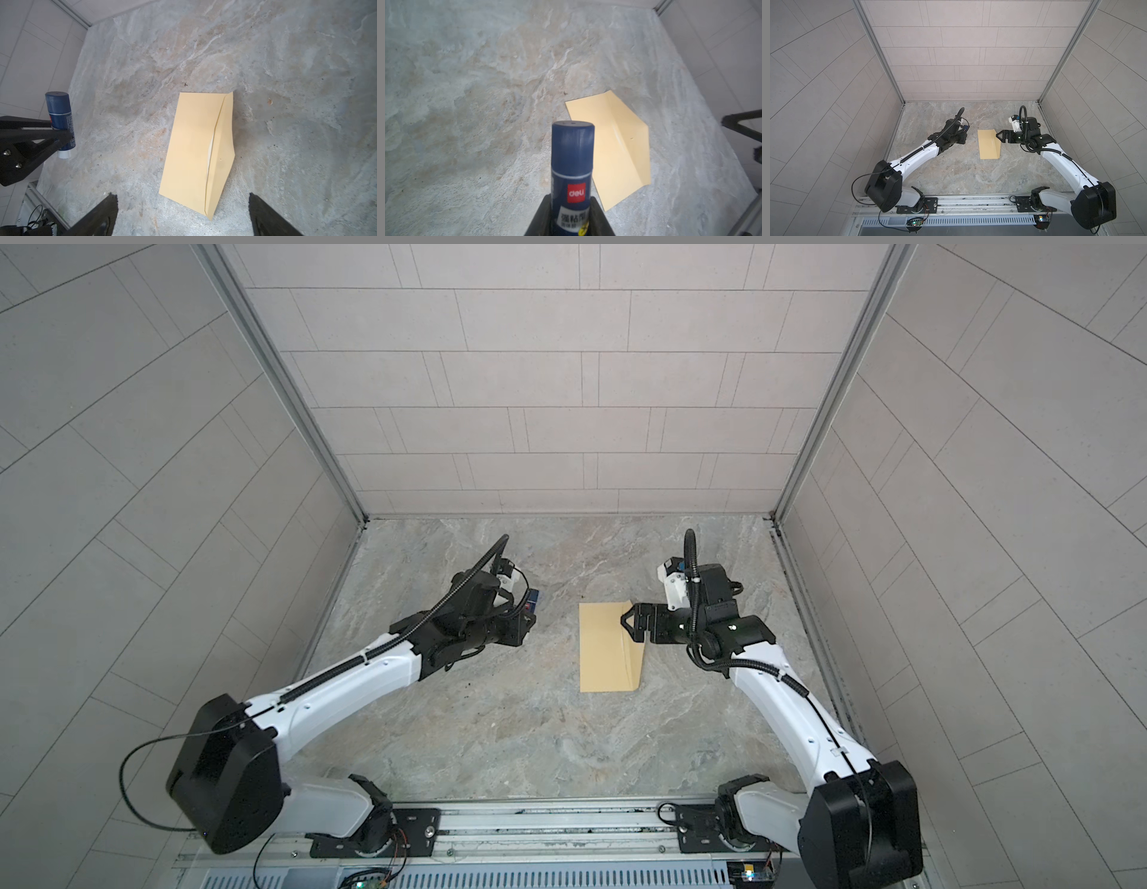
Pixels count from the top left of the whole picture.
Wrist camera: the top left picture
| the glue stick @ (60,116) L-R distance from jaws | left by 172 millimeters |
| the envelope @ (191,153) distance from fingertips | 182 millimeters |
| forward gripper travel left to the glue stick @ (60,116) | 117 millimeters |
| EE vertical move in image to aim at the glue stick @ (60,116) | up |
